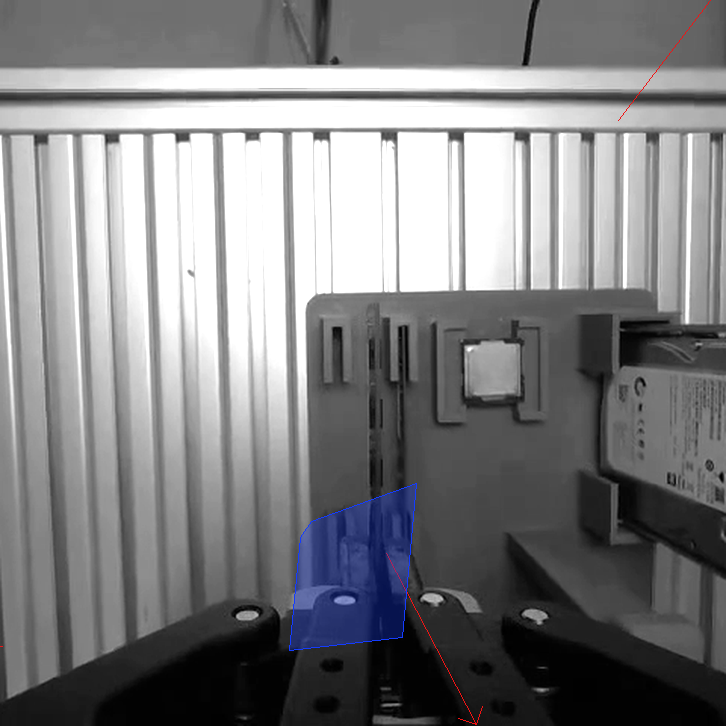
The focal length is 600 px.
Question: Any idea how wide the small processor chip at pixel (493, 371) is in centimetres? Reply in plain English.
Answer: Looks like 3.3 cm.

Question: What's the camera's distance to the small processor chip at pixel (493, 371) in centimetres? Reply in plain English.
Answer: The small processor chip at pixel (493, 371) sits about 33.6 cm away.

